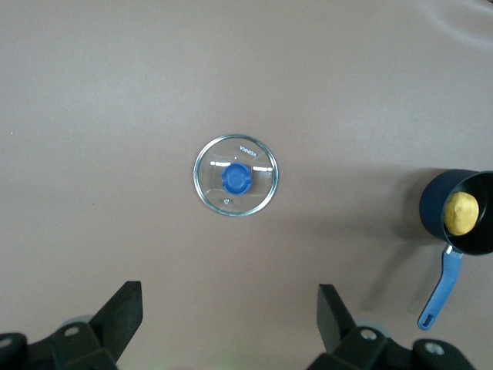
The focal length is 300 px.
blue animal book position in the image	Not in view.
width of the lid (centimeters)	17
